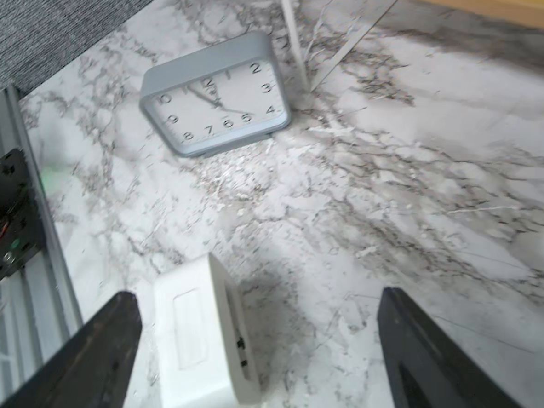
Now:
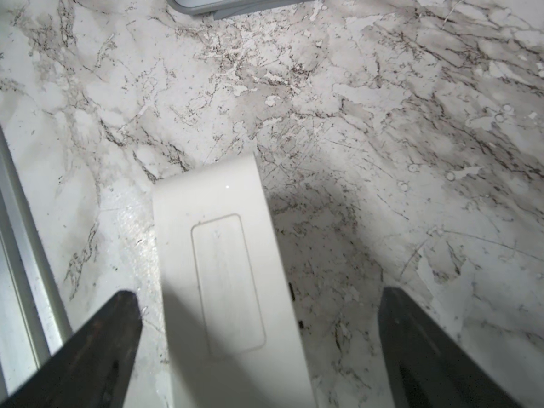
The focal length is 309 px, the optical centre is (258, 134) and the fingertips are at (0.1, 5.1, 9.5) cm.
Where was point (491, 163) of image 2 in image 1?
[383, 243]
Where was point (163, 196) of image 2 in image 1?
[158, 284]
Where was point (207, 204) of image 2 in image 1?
[182, 283]
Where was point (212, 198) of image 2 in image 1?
[185, 280]
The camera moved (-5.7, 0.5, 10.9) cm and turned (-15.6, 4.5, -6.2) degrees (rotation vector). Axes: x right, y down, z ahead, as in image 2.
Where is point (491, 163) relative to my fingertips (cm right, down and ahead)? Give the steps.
Same point in image 1: (383, 243)
Lens distortion: small
With the camera's turn undone = (383, 243) rotated by (15.6, -4.5, 6.2) degrees = (342, 164)
Parallax in x = 342 - 491 = -149 px
Pixels from centre = 342 - 258 = 84 px
Depth = (focal length · move right - pixels from centre · move ahead) / parallax = (309 · (-5.7) - 84 · 10.9) / (-149) = (-1761.3 - 915.6) / (-149) = -2676.9 / (-149) = 18.0 cm
Right of the camera = (x - centre x) · depth / focal length = (491 - 258) · 18.0 / 309 = 13.6 cm
Down from the camera = (y - centre y) · depth / focal length = (163 - 134) · 18.0 / 309 = 1.7 cm
Offset = (right, down, depth) - fingertips = (13.6, 1.7, 18.0) - (0.1, 5.1, 9.5) = (13.5, -3.4, 8.5) cm
If I closed now, would that point be between the fingertips? no
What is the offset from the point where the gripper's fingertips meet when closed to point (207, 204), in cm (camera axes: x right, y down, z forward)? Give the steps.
Same point in image 1: (182, 283)
Lens distortion: small
With the camera's turn undone = (182, 283) rotated by (15.6, -4.5, 6.2) degrees = (153, 182)
Parallax in x = 153 - 207 = -54 px
Pixels from centre = 153 - 258 = -105 px
Depth = (focal length · move right - pixels from centre · move ahead) / parallax = (309 · (-5.7) - (-105) · 10.9) / (-54) = (-1761.3 - (-1144.5)) / (-54) = -616.8 / (-54) = 11.4 cm
Right of the camera ≈ -1.9 cm
Down from the camera ≈ 2.4 cm
Offset = (right, down, depth) - fingertips = (-1.9, 2.4, 11.4) - (0.1, 5.1, 9.5) = (-2.0, -2.7, 1.9) cm
If I closed now, would that point be between the fingertips? no
